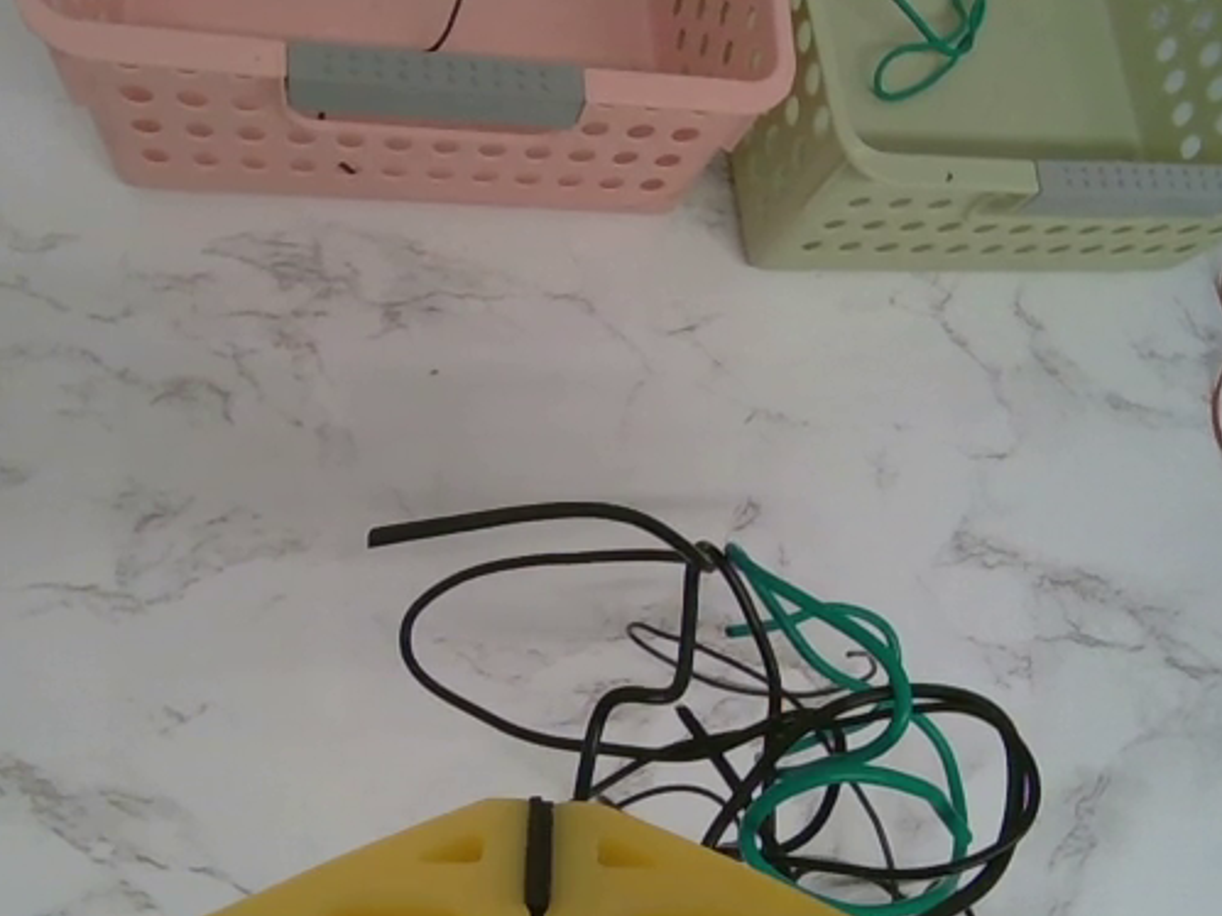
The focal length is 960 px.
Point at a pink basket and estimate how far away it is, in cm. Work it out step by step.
Location: (581, 89)
Opposite edges: (69, 91), (784, 91)
Size in the image = 784 - 69 = 715 px
Actual size ≈ 20.1 cm
Depth = focal length · actual size / size in the image = 960 · 20.1 / 715 = 27.0 cm
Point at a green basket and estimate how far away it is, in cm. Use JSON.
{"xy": [1127, 121], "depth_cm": 40.2}
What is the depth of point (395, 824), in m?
0.29
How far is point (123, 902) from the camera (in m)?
0.27
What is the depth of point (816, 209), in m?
0.30
